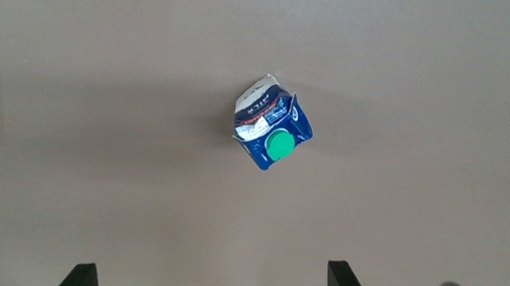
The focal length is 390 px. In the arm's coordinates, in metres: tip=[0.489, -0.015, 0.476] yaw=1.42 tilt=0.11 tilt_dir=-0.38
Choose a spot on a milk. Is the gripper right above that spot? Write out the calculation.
Milk: pixel (270, 130)
Where the gripper would land: (236, 97)
Gap right in the picture ≈ 0.042 m
Gap up in the picture ≈ -0.008 m
Picture right, in the arm's axes = (cos(yaw), sin(yaw)) = (cos(1.42), sin(1.42)) = (0.150, 0.989)
Picture up, in the arm's axes = (-sin(yaw), cos(yaw)) = (-0.989, 0.150)
Move = gap right × picture right + gap up × picture up = 0.042 × (0.150, 0.989) + (-0.008) × (-0.989, 0.150) = (0.014, 0.040) m
Goal = tip + move = (0.489, -0.015) + (0.014, 0.040) = (0.503, 0.025) m
Distance to move = √(0.014² + 0.040²) = 0.042 m
Lined up (within 0.02 m)? 0.042 ≥ 0.02, so no
